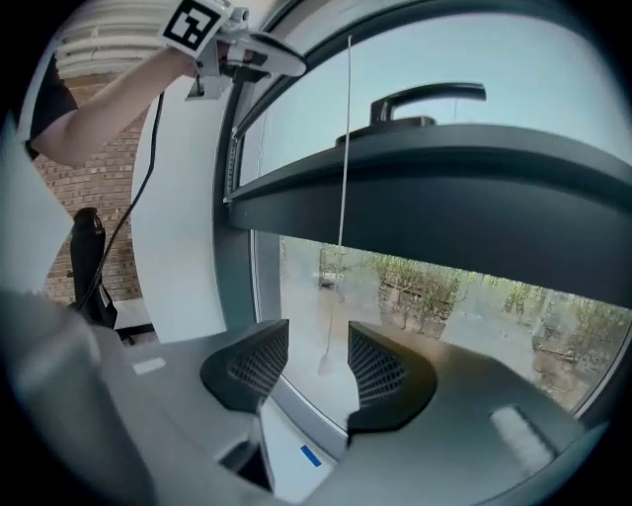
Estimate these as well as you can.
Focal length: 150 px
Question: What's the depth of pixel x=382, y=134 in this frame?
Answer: about 9.6cm

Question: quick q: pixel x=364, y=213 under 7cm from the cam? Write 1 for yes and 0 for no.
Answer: 0

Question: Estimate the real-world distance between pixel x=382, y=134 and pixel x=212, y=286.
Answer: about 56.3cm

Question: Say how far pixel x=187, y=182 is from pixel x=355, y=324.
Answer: about 52.1cm

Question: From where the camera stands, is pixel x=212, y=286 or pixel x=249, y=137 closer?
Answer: pixel x=249, y=137

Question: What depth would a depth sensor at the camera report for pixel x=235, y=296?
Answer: about 46.4cm

